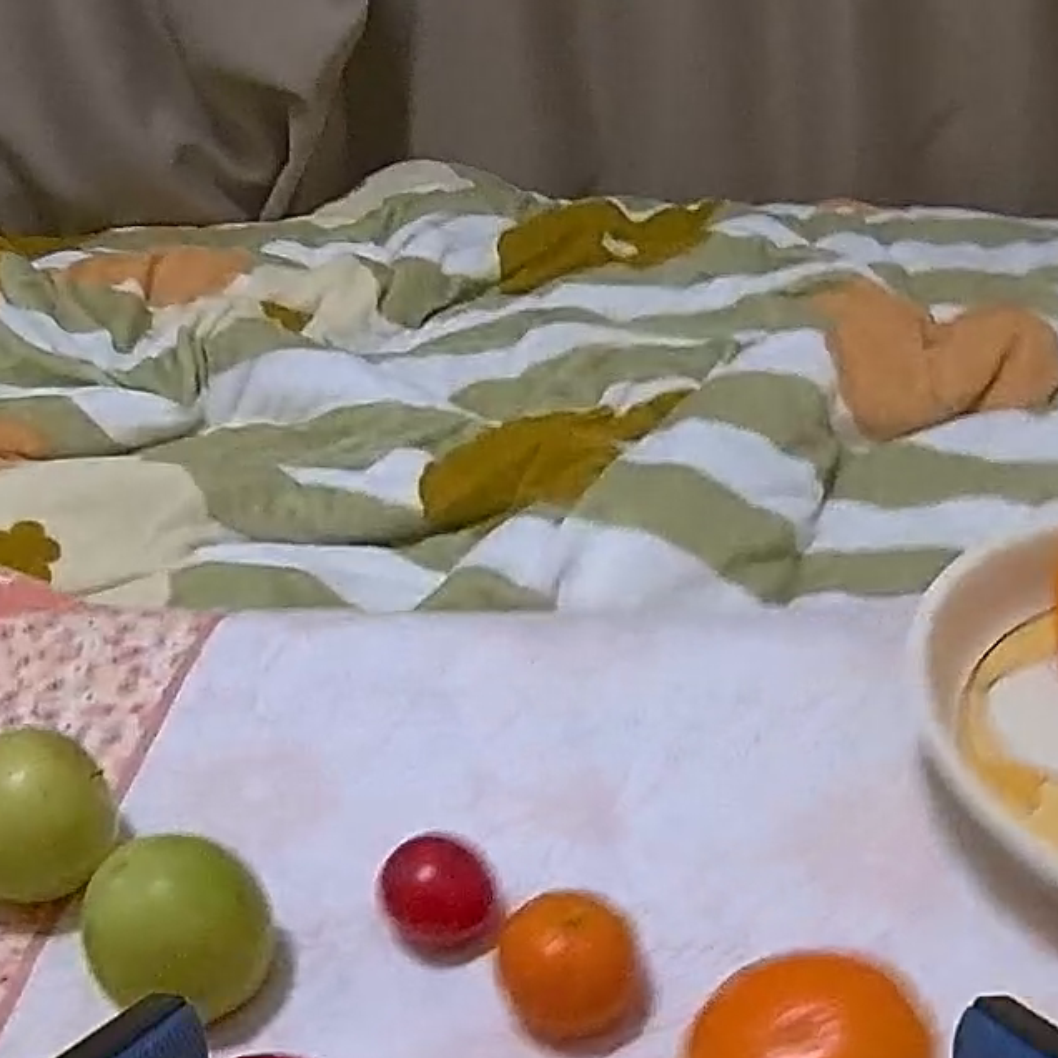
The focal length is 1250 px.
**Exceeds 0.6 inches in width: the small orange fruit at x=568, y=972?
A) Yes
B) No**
A)

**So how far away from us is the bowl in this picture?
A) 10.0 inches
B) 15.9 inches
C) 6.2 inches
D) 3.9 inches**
B)

